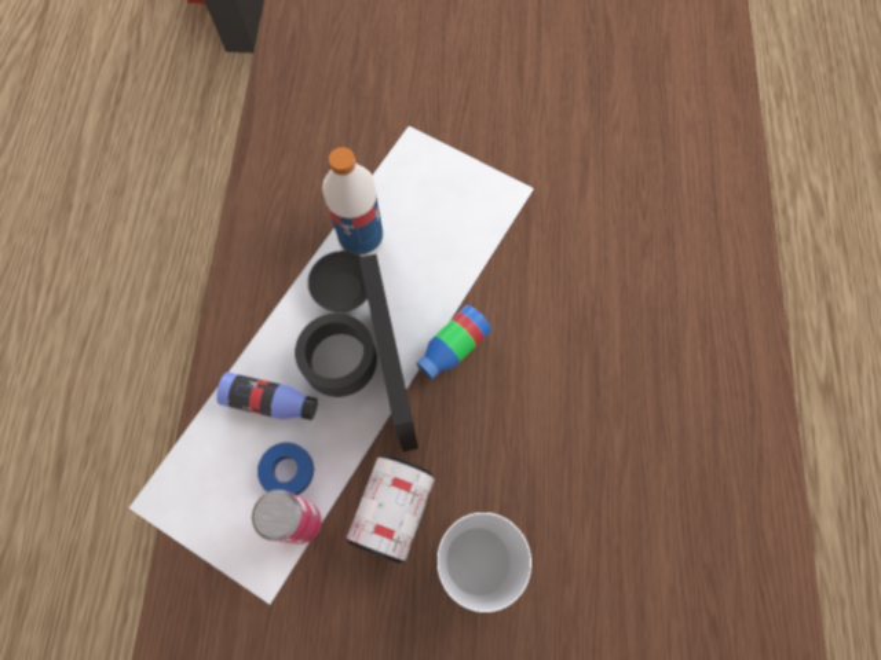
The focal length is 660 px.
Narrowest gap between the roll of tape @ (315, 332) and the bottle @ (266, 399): 11 millimeters
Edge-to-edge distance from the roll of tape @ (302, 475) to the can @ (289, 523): 6 millimeters
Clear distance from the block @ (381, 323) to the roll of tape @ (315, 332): 8 millimeters
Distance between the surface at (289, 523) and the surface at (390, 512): 119 millimeters
